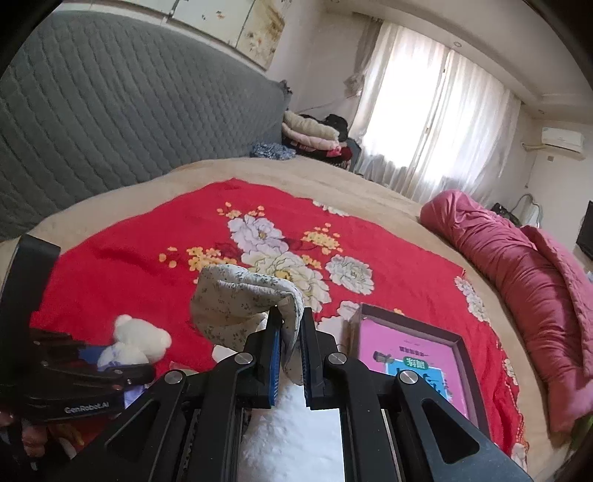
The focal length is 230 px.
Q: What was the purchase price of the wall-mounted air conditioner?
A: The photo cannot show that.
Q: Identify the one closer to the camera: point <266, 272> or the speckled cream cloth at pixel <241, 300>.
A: Looks like the speckled cream cloth at pixel <241, 300>.
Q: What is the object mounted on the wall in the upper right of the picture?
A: It is a white air conditioning unit.
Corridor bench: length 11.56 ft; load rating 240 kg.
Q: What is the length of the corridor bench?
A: 11.56 ft
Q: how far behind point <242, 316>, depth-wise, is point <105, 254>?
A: My estimate is 16.3 centimeters.
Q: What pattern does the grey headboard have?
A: The grey headboard has a quilted pattern of stitched lines.
